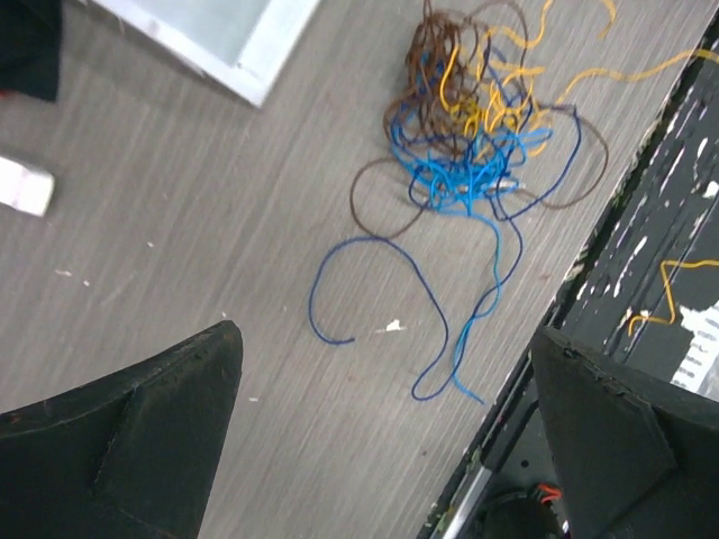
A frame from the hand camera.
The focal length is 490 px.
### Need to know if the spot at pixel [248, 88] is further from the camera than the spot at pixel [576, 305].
nope

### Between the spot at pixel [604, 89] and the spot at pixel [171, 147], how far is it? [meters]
The spot at pixel [604, 89] lies at a distance from the spot at pixel [171, 147] of about 0.319 m.

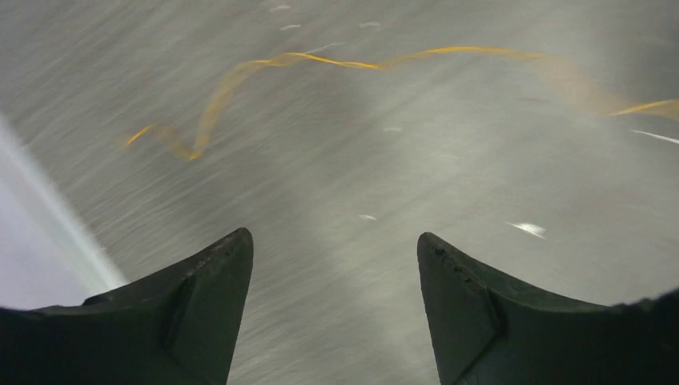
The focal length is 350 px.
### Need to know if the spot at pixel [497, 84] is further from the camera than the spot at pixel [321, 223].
nope

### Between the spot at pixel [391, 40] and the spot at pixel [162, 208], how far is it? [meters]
The spot at pixel [391, 40] lies at a distance from the spot at pixel [162, 208] of about 0.223 m.

